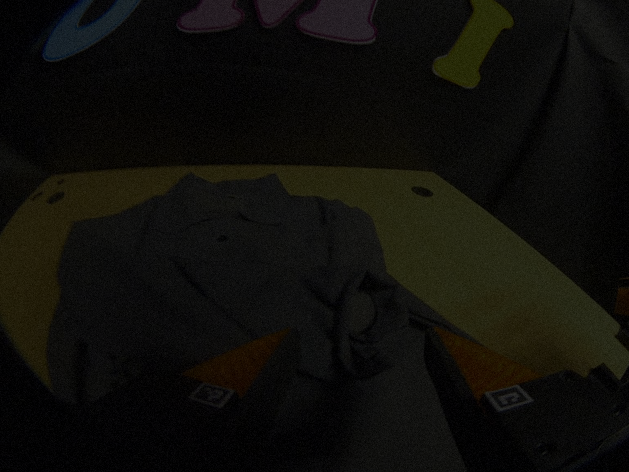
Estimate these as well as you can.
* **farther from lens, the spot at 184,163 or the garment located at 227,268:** The spot at 184,163
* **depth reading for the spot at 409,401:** 172 mm
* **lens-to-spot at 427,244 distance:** 393 mm
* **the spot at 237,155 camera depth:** 529 mm
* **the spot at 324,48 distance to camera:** 354 mm
